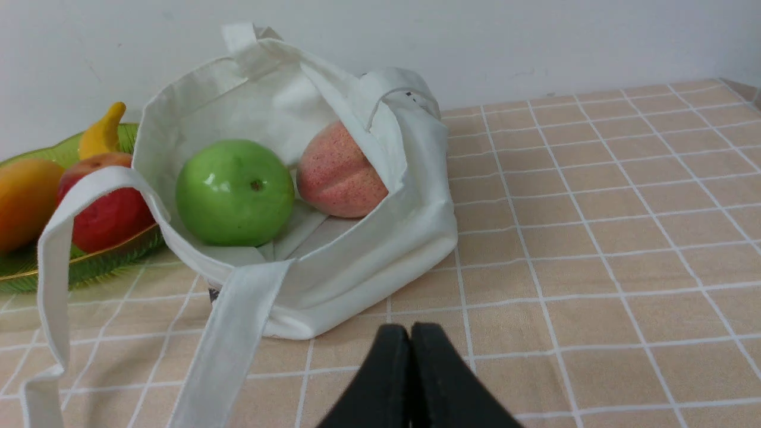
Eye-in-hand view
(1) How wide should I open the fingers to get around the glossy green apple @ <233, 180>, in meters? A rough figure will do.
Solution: roughly 0.08 m
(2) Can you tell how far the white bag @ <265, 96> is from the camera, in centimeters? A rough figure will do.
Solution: roughly 44 cm
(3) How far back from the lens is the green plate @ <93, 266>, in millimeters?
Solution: roughly 393 mm
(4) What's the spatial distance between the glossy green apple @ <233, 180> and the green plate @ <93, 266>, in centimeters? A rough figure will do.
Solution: roughly 13 cm
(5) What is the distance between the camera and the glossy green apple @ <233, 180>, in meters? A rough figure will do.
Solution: roughly 0.36 m
